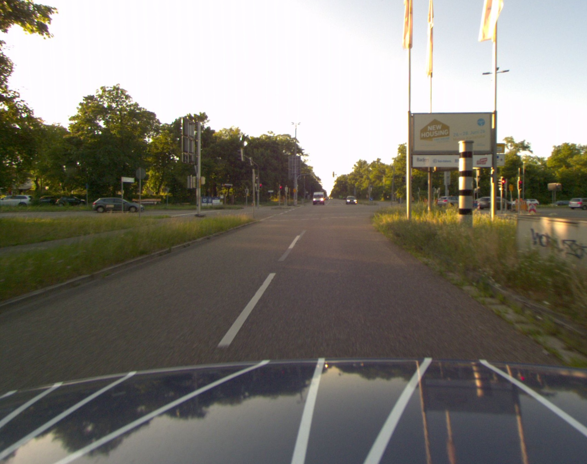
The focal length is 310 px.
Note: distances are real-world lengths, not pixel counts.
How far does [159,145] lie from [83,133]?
27.3 meters

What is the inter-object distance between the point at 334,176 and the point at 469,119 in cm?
4732

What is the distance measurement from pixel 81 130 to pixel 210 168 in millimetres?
20110

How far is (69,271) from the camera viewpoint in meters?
6.58

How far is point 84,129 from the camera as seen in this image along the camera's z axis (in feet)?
142

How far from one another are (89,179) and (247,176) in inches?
1017

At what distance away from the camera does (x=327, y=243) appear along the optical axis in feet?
35.5

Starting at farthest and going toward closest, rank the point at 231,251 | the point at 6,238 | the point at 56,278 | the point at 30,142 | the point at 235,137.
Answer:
the point at 235,137 > the point at 30,142 > the point at 6,238 > the point at 231,251 > the point at 56,278

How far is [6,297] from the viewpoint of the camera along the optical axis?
17.4ft

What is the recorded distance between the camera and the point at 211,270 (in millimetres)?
7704

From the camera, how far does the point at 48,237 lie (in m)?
12.5

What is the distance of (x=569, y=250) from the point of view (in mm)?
4018

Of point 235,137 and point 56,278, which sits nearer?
point 56,278

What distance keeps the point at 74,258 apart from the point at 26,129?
11894 mm

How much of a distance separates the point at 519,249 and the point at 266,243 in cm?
802

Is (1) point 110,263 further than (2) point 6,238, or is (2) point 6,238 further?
(2) point 6,238

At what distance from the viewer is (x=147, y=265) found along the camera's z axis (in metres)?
8.57

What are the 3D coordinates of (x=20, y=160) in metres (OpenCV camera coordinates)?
(-12.32, -3.34, 15.42)

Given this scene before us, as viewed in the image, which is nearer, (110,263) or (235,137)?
(110,263)

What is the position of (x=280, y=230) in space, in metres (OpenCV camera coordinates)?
(-0.51, -0.10, 15.49)

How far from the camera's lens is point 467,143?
1109 centimetres

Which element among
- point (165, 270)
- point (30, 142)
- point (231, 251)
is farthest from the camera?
point (30, 142)

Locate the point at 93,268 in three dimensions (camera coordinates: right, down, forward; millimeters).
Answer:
(-4053, 708, 7012)
